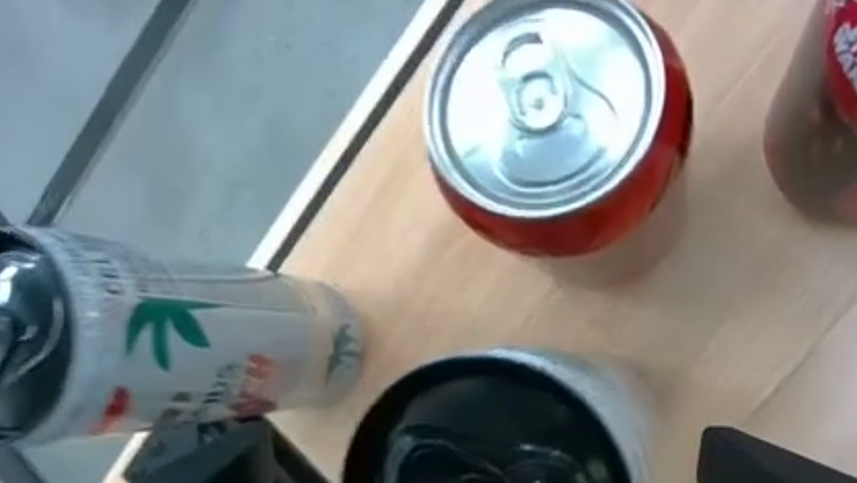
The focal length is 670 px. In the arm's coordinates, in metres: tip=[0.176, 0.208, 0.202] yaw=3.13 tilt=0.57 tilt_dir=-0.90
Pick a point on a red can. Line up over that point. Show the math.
Red can: at (560, 87)
Spot straight below the gripper: (508, 447)
Offset right in the picture: about 0.006 m
Offset up in the picture: about 0.076 m
Picture right, in the arm's axes = (cos(yaw), sin(yaw)) = (cos(3.13), sin(3.13)) = (-1.000, 0.012)
Picture up, in the arm's axes = (-sin(yaw), cos(yaw)) = (-0.012, -1.000)
Move = offset right * picture right + offset up * picture up = 0.006 * (-1.000, 0.012) + 0.076 * (-0.012, -1.000) = (-0.007, -0.076) m
Goal = tip + move = (0.176, 0.208) + (-0.007, -0.076) = (0.169, 0.132) m
Distance to move = sqrt((-0.007)^2 + (-0.076)^2) = 0.076 m
Already lined up (within 0.02 m)? 0.076 >= 0.02, so no
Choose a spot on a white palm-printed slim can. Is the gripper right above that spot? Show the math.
White palm-printed slim can: at (85, 340)
Spot straight below the gripper: (508, 447)
Offset right in the picture: about -0.101 m
Offset up in the picture: about 0.023 m
Picture right, in the arm's axes = (cos(yaw), sin(yaw)) = (cos(3.13), sin(3.13)) = (-1.000, 0.012)
Picture up, in the arm's axes = (-sin(yaw), cos(yaw)) = (-0.012, -1.000)
Move = offset right * picture right + offset up * picture up = -0.101 * (-1.000, 0.012) + 0.023 * (-0.012, -1.000) = (0.101, -0.024) m
Goal = tip + move = (0.176, 0.208) + (0.101, -0.024) = (0.277, 0.184) m
Distance to move = sqrt(0.101^2 + (-0.024)^2) = 0.104 m
Lined up (within 0.02 m)? 0.104 >= 0.02, so no
